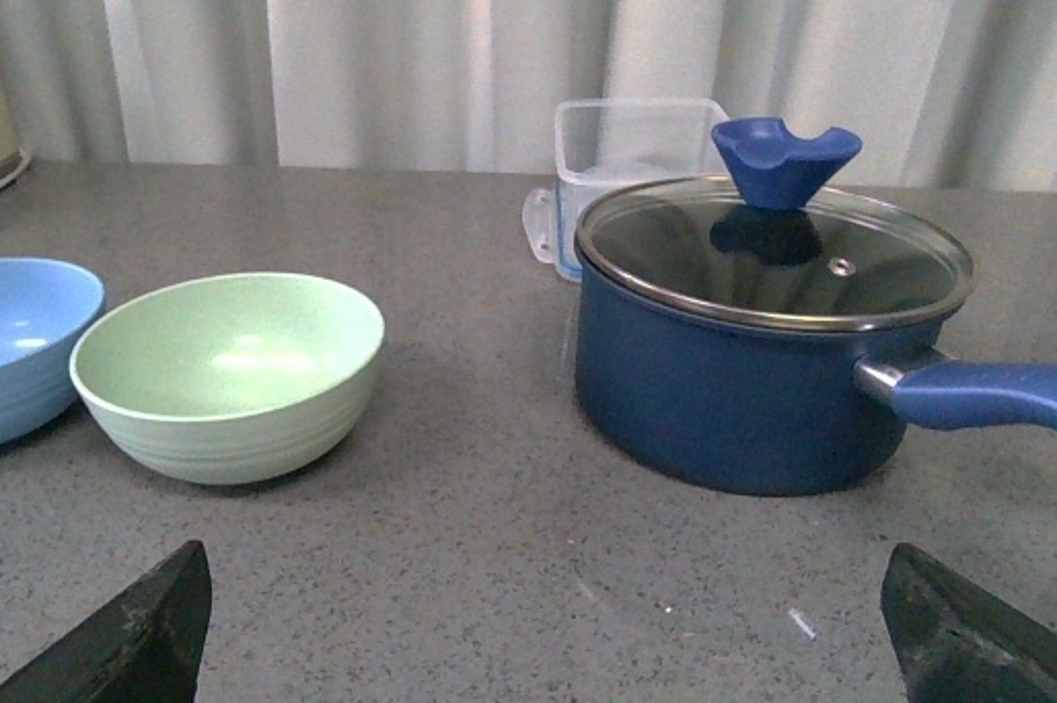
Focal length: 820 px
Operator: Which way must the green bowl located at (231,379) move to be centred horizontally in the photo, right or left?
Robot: right
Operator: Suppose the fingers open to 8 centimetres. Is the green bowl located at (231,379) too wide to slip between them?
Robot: yes
